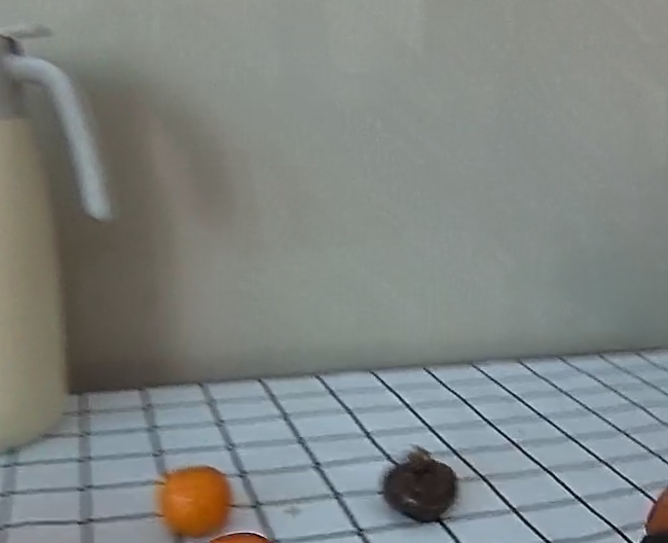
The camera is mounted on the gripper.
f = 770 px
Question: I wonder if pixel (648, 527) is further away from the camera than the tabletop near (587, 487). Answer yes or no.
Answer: No.

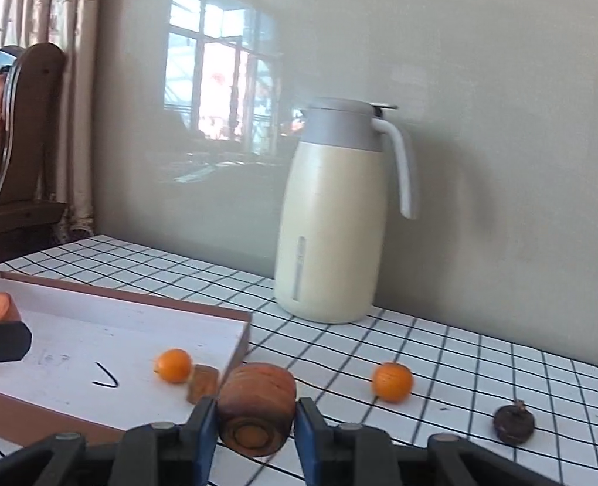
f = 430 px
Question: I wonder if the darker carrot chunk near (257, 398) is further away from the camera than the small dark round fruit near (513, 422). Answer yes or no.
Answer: No.

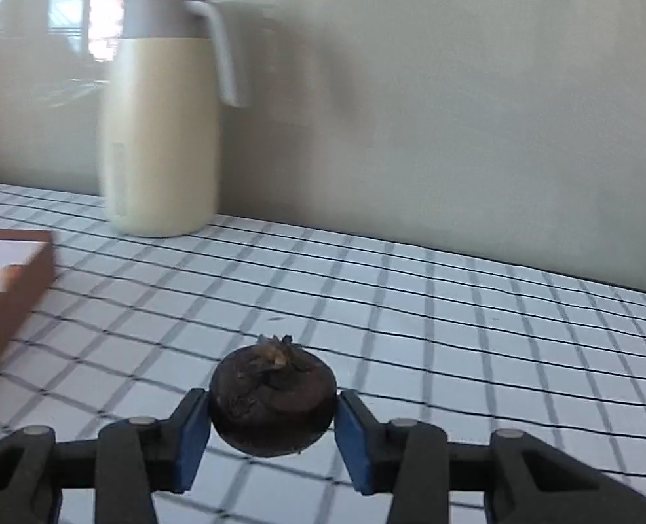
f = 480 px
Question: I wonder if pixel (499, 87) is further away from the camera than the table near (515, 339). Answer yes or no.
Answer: Yes.

